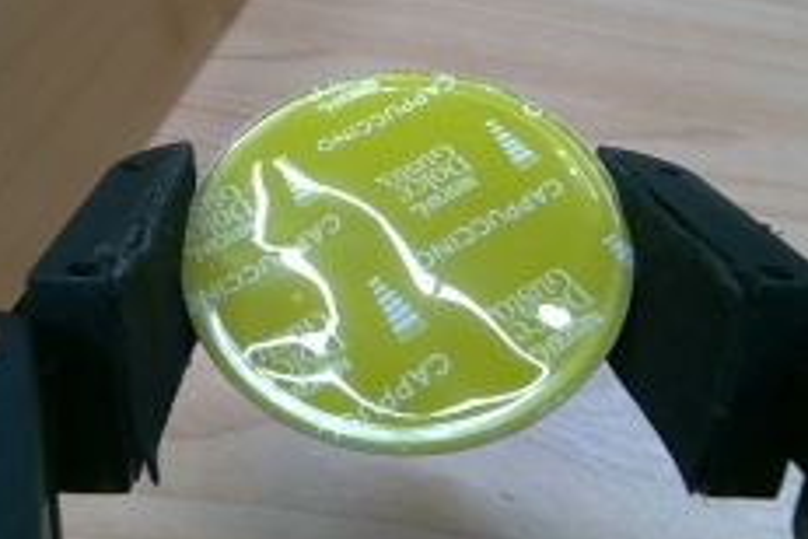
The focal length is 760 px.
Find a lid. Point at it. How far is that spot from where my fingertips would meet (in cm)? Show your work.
Where the fingertips would meet: at (391, 222), depth: about 11.2 cm
Lid: at (407, 250), depth: about 7.9 cm
Forward = object depth - fingertip depth = 7.9 - 11.2 = -3.3 cm
Right of the fingertips: about -0.1 cm
Down from the fingertips: about 0.1 cm
Distance = sqrt(forward^2 + right^2 + down^2) = sqrt((-3.3)^2 + (-0.1)^2 + 0.1^2) = 3.3 cm
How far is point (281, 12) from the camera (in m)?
0.243
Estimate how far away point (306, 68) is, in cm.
22.6
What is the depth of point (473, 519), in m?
0.147
